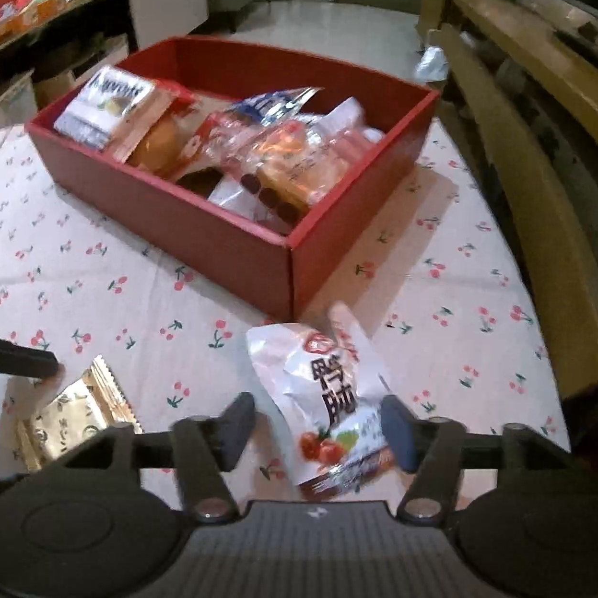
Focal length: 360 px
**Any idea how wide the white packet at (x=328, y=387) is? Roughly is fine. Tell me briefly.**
From the image, the width of the white packet at (x=328, y=387) is estimated at 5 centimeters.

